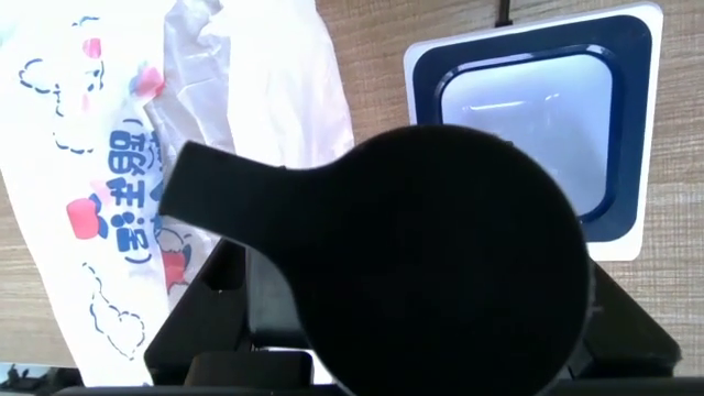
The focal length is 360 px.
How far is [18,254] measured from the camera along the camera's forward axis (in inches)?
12.55

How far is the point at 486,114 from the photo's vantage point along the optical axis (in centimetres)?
14.7

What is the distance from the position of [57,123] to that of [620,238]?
0.996 ft

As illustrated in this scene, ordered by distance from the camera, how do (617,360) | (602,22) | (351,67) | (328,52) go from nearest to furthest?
1. (617,360)
2. (602,22)
3. (328,52)
4. (351,67)

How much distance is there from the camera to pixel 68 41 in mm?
209

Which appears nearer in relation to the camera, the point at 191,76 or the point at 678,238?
the point at 678,238

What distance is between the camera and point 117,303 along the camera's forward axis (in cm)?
23.1

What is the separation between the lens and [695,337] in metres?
0.197

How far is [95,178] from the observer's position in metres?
0.233

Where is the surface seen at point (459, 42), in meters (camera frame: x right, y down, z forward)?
(0.042, -0.058, 0.135)

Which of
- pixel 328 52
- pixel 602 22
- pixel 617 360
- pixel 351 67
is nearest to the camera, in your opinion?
pixel 617 360

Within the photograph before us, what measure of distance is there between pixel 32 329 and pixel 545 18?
0.487 m

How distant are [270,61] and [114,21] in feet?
0.510

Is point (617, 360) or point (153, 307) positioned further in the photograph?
point (153, 307)

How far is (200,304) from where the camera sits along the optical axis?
0.080m

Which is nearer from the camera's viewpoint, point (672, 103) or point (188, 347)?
point (188, 347)

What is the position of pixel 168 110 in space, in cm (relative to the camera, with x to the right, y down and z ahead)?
(-12.8, -6.0, 25.3)

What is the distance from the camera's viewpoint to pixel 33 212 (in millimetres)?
200

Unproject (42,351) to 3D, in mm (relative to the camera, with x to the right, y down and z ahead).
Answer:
(-298, 153, 343)

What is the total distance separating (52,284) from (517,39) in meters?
0.270

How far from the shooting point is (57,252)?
208 mm

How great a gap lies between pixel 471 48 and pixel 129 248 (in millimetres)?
252
